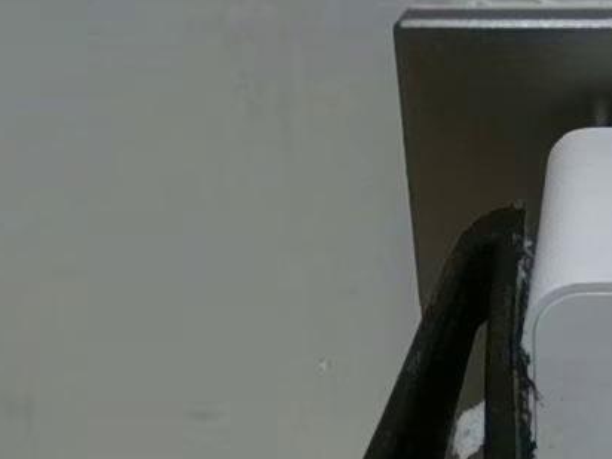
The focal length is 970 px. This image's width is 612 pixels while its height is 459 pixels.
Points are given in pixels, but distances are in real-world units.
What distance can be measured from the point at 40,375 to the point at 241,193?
0.200ft

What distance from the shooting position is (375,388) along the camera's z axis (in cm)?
18.9

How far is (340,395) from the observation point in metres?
0.192

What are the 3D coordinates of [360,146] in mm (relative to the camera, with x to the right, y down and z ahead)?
(10, -14, 168)

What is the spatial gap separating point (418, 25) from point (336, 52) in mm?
20

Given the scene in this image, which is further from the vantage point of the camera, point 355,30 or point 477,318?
point 355,30

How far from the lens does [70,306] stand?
0.198m

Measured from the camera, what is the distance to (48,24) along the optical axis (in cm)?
17.3

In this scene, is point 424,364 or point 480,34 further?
point 480,34

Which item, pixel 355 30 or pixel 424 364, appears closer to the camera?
pixel 424 364

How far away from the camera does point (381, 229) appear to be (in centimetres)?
17.3

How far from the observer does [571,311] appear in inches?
3.59

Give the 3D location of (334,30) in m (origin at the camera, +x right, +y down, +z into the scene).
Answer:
(0.005, -0.032, 0.160)

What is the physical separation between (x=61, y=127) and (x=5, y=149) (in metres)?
0.012

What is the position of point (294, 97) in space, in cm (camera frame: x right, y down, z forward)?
(-0.1, -2.2, 16.7)

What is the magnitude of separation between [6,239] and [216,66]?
0.178ft

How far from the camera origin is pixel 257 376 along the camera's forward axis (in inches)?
7.67

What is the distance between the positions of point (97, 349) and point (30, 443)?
31 mm

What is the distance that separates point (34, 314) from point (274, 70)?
0.232 feet

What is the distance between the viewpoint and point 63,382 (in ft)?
0.679

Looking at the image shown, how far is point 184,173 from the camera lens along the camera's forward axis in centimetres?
17.9
